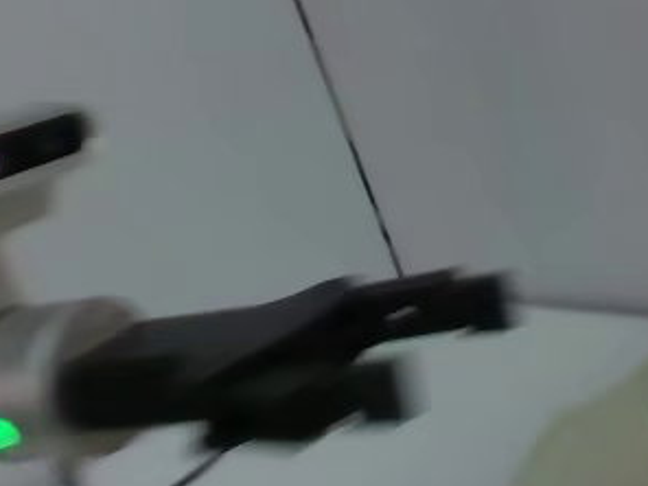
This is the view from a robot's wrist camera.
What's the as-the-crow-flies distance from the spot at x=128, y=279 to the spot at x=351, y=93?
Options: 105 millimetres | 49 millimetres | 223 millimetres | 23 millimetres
223 millimetres
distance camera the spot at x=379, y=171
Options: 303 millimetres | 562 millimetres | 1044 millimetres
1044 millimetres
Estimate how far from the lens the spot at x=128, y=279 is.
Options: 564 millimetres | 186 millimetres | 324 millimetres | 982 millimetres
982 millimetres
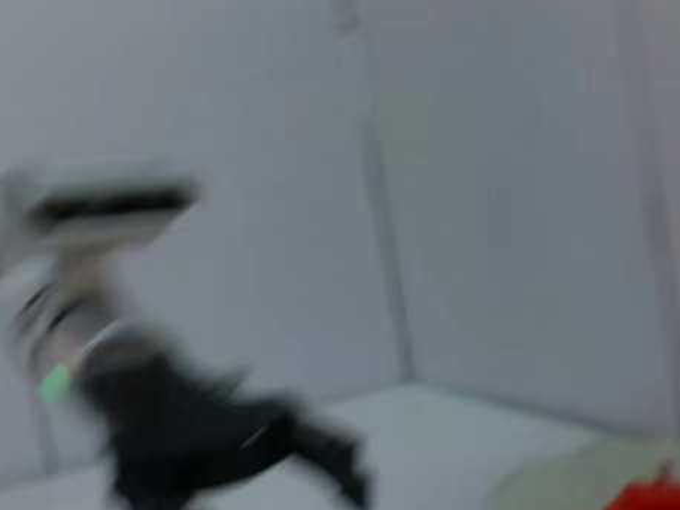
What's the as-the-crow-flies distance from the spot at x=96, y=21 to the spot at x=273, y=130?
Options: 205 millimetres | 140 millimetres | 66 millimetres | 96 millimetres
205 millimetres
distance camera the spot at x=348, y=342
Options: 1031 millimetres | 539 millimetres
1031 millimetres
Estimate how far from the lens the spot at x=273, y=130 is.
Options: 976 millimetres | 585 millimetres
976 millimetres
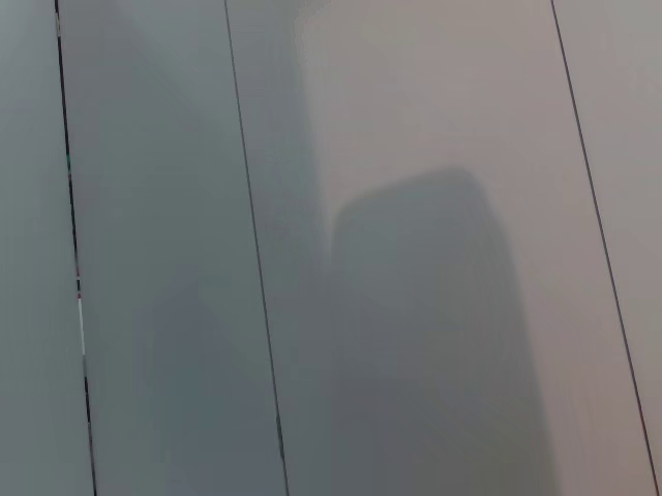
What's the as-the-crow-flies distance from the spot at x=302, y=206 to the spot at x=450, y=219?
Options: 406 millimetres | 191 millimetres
191 millimetres
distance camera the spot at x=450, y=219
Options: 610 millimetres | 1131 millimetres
610 millimetres
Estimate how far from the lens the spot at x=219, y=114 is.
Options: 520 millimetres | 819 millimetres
819 millimetres
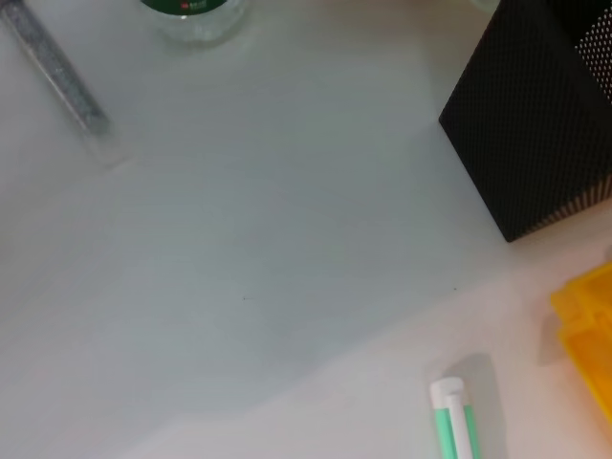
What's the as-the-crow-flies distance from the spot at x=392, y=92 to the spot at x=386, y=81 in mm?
6 millimetres
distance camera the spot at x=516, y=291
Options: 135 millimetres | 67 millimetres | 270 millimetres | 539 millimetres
270 millimetres
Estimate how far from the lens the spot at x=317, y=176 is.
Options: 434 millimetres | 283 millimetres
283 millimetres
